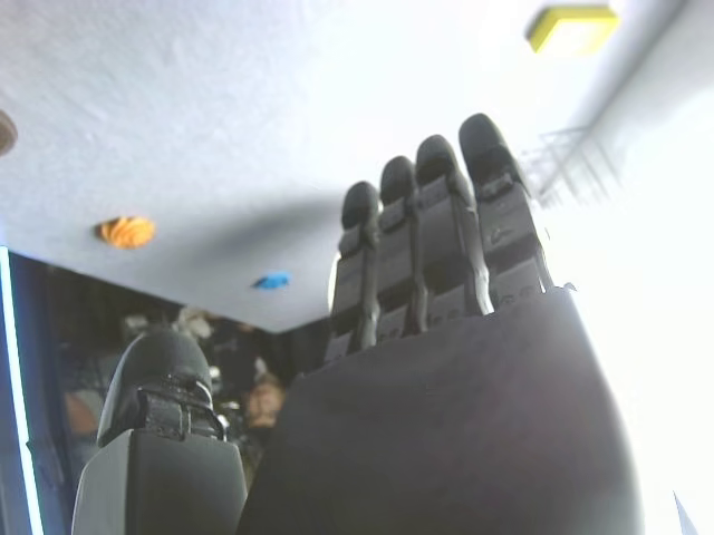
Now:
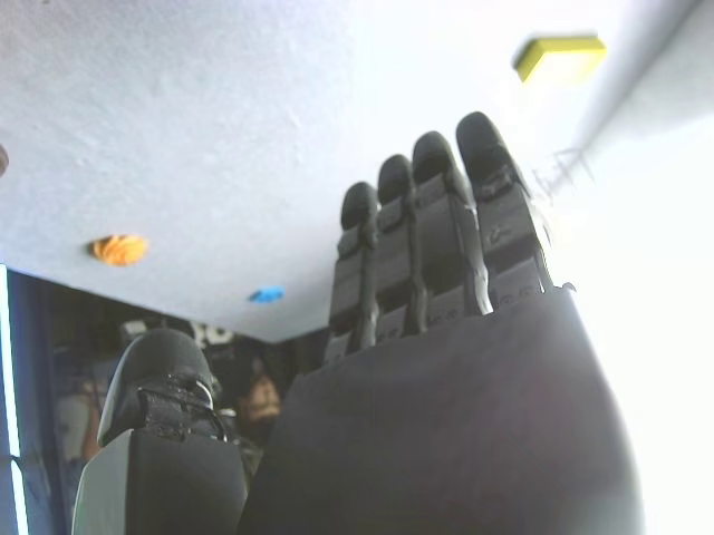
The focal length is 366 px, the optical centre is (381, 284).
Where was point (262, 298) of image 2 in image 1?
[267, 284]
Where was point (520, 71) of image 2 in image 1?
[532, 41]
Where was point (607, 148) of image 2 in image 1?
[613, 125]
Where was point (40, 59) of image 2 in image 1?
[51, 23]
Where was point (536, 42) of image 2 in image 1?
[549, 11]
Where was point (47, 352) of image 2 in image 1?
[52, 341]
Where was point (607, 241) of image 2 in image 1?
[613, 220]
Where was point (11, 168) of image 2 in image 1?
[20, 144]
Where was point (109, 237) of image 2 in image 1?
[117, 219]
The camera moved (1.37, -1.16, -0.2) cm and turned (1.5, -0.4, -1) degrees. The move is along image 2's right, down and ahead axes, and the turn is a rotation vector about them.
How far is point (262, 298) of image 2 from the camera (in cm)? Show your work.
Same point in image 1: (267, 284)
Lens distortion: small
Without the rotation = (267, 284) rotated by (-1.5, 0.4, 1) degrees = (270, 292)
Parallax in x = 270 - 262 = 8 px, too small to triangulate
Estimated depth ~ 63.5 cm
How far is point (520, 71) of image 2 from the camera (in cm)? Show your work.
Same point in image 1: (532, 41)
Lens distortion: small
Without the rotation = (532, 41) rotated by (-1.5, 0.4, 1) degrees = (537, 57)
Parallax in x = 537 - 520 = 17 px
Pixels from centre = 537 - 381 = 156 px
Depth = (focal length * move right - pixels from centre * move ahead) / parallax = (366 * 1.37 - 156 * (-0.2)) / 17 = (501.42 - (-31.2)) / 17 = 532.62 / 17 = 31.3 cm
